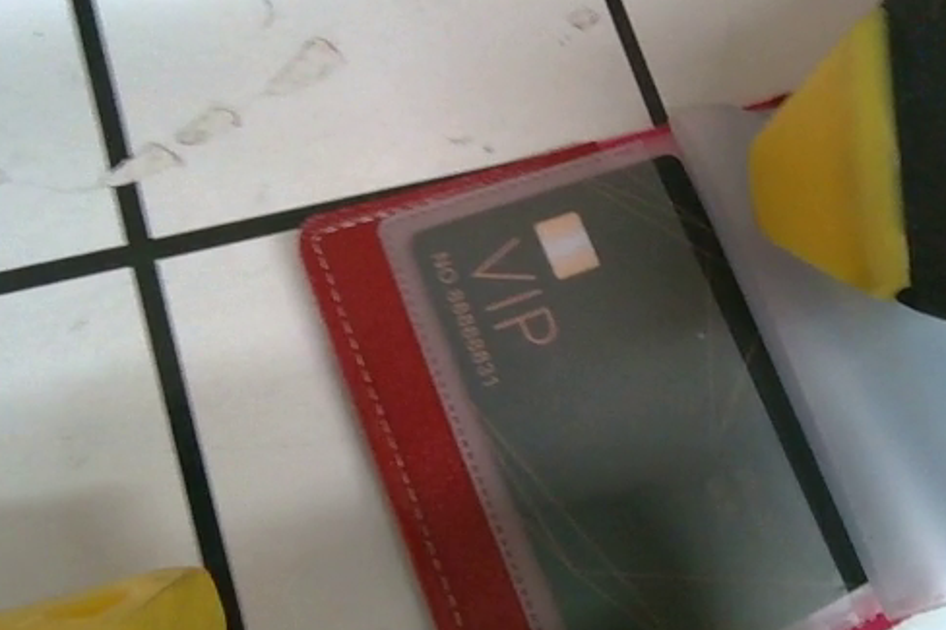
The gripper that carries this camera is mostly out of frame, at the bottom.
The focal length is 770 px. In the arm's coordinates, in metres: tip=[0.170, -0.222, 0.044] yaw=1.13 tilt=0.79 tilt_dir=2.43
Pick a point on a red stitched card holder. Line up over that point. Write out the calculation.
Red stitched card holder: pixel (632, 543)
Going straight down, the gripper lands at: (543, 596)
Gap right in the image ≈ 0.016 m
Gap up in the image ≈ 0.009 m
Image right, in the arm's axes = (cos(yaw), sin(yaw)) = (cos(1.13), sin(1.13)) = (0.427, 0.904)
Image up, in the arm's axes = (-sin(yaw), cos(yaw)) = (-0.904, 0.427)
Move = gap right × image right + gap up × image up = 0.016 × (0.427, 0.904) + 0.009 × (-0.904, 0.427) = (-0.001, 0.018) m
Goal = tip + move = (0.170, -0.222) + (-0.001, 0.018) = (0.169, -0.204) m
Distance to move = √((-0.001)² + 0.018²) = 0.018 m
Lined up to begin with (within 0.02 m)? 0.018 < 0.02, so yes
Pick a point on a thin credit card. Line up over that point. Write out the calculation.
Thin credit card: pixel (671, 501)
Going straight down, the gripper lands at: (543, 596)
Gap right in the image ≈ 0.023 m
Gap up in the image ≈ 0.015 m
Image right, in the arm's axes = (cos(yaw), sin(yaw)) = (cos(1.13), sin(1.13)) = (0.427, 0.904)
Image up, in the arm's axes = (-sin(yaw), cos(yaw)) = (-0.904, 0.427)
Move = gap right × image right + gap up × image up = 0.023 × (0.427, 0.904) + 0.015 × (-0.904, 0.427) = (-0.004, 0.027) m
Goal = tip + move = (0.170, -0.222) + (-0.004, 0.027) = (0.166, -0.195) m
Distance to move = √((-0.004)² + 0.027²) = 0.027 m
Lined up to begin with (within 0.02 m)? 0.027 ≥ 0.02, so no
